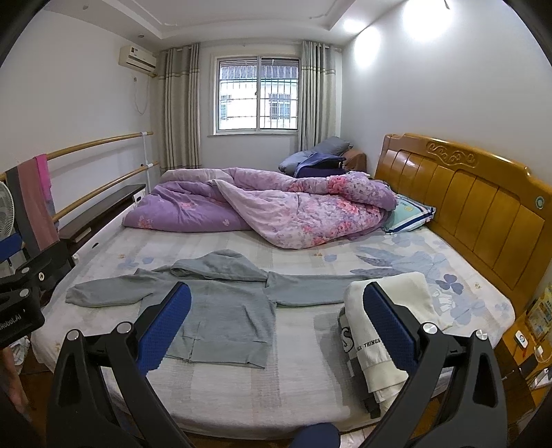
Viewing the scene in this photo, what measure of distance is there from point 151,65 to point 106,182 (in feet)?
6.92

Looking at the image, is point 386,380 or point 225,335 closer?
point 386,380

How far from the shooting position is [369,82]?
2.01 meters

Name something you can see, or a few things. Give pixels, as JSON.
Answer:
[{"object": "wooden headboard", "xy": [465, 203]}]

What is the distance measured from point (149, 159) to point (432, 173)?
3.89m

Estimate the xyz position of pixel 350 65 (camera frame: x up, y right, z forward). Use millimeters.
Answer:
(2565, 1175, 2449)

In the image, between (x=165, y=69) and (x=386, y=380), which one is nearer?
(x=386, y=380)

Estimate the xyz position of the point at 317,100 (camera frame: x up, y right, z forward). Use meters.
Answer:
(2.132, 0.702, 3.038)

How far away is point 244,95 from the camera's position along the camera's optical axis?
10.202ft

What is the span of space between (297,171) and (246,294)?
2008 millimetres

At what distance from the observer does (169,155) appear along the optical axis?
129.14 inches

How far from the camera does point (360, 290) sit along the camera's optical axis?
0.47 m

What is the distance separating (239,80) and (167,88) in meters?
1.28

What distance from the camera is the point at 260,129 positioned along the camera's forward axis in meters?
3.38

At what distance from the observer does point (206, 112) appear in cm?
310.2

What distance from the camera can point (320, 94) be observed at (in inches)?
117.81

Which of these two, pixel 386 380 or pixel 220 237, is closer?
pixel 386 380

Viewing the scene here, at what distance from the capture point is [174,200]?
1280mm
